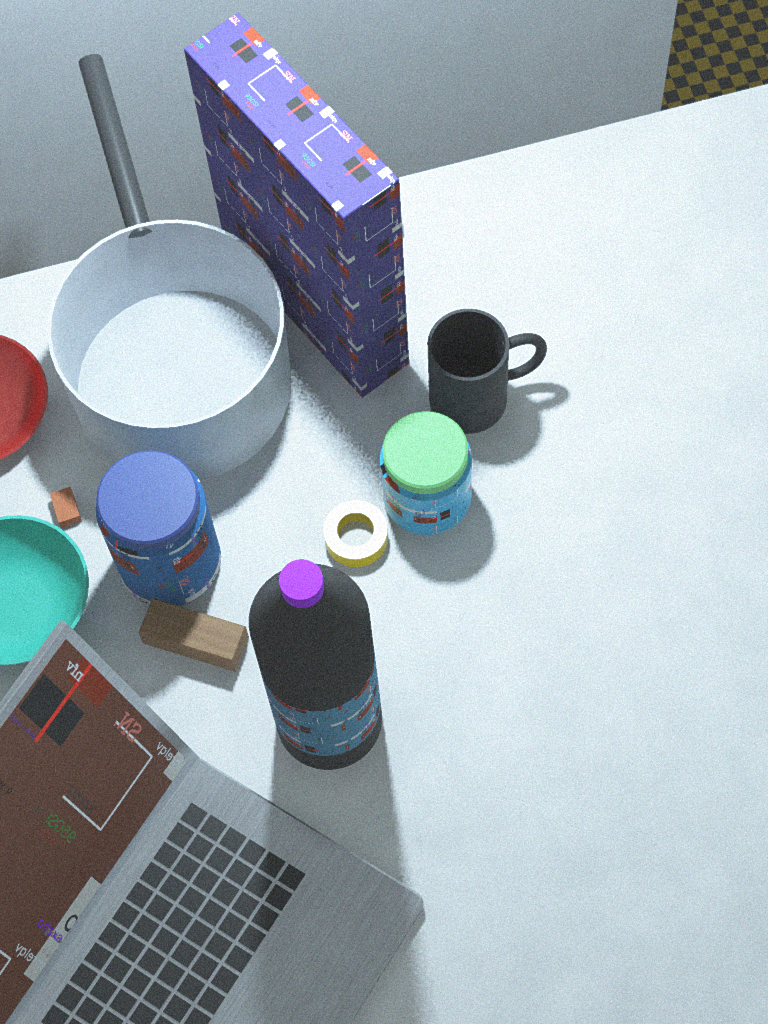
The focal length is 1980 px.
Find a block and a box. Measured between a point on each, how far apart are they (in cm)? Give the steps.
Block: pixel (194, 634), depth ≈ 164.7 cm
Box: pixel (304, 201), depth ≈ 154.4 cm
Difference in the image plane ≈ 35.7 cm
Depth difference = 164.7 - 154.4 = 10.3 cm
Straight-line distance = √(difference in the image plane² + depth difference²) = √(35.7² + 10.3²) = 37.2 cm
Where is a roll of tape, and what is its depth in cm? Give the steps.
Location: (351, 515)
Opposite edges: (356, 500), (356, 566)
Span in pixels = 566 - 500 = 66 px
Physical span ≈ 5.8 cm
Distance = focal length · physical span / span in pixels = 1980 · 5.8 / 66 = 174.0 cm
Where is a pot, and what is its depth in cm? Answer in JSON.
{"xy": [168, 328], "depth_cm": 179.3}
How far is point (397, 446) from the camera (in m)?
1.63
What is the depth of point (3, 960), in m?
1.51
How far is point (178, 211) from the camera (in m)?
2.30
